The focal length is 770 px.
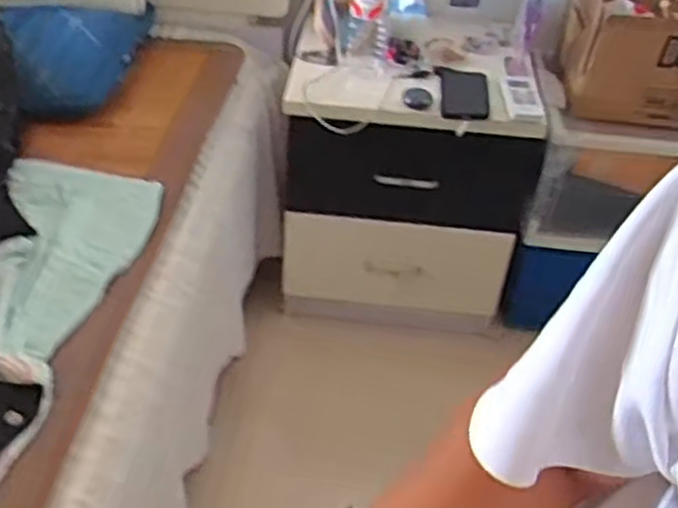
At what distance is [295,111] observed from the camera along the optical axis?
4.225 feet

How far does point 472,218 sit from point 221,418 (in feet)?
2.042

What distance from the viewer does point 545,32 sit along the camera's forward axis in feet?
5.049

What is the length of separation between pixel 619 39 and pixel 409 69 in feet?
1.176

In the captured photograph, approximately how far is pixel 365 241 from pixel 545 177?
1.128 ft

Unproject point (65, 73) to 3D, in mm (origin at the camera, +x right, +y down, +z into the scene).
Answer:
(-442, -292, 1232)

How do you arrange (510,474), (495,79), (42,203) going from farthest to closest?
(495,79) > (42,203) > (510,474)

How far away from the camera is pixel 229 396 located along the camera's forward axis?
59.65 inches

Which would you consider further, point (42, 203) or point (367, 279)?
point (367, 279)

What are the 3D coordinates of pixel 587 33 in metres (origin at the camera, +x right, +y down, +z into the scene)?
(0.476, -0.422, 1.463)

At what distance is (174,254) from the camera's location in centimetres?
99.7

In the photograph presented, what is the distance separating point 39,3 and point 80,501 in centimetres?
92.7

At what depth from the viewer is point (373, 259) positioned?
145.6 centimetres

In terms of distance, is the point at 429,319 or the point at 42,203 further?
the point at 429,319

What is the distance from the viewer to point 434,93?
129.7cm

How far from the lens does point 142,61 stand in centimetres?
135.3

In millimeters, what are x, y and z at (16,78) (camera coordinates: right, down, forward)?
(-500, -272, 1182)

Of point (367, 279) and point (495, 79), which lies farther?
point (367, 279)

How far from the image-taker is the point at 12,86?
1.170m

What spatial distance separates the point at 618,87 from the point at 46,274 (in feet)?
3.238

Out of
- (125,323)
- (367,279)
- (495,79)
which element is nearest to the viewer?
(125,323)

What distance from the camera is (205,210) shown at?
1.134 metres

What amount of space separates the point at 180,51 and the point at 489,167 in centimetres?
60.4
